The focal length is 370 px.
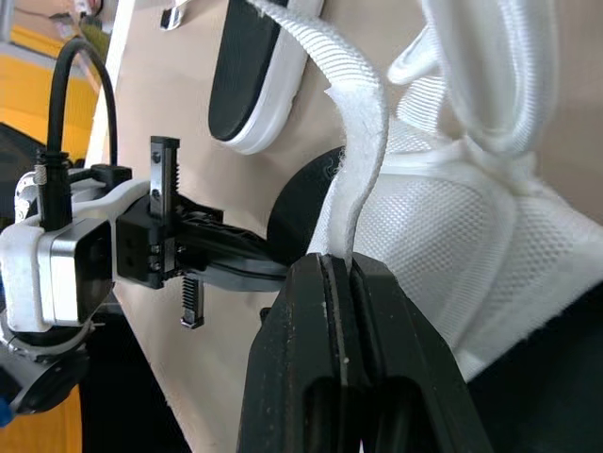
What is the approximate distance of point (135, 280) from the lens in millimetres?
196

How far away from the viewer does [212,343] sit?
0.27m

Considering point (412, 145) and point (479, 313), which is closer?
point (479, 313)

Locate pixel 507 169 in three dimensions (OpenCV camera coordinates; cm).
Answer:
(5.7, -1.7, 10.1)

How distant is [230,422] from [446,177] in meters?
0.22

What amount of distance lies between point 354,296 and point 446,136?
8.2cm

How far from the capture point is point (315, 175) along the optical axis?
0.19 m

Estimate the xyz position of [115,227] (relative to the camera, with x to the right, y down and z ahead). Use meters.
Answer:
(-0.097, 0.000, 0.189)

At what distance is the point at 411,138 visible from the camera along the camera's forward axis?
0.14 m

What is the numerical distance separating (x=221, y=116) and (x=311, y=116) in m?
0.06

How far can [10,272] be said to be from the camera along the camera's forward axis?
145 millimetres

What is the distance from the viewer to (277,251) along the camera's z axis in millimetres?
197

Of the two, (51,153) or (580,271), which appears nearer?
(580,271)

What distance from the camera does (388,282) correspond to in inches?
2.86

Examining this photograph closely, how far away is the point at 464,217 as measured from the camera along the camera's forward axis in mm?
103

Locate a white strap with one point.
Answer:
(362, 123)

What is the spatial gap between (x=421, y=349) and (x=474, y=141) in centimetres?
7.3

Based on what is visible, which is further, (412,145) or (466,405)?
(412,145)
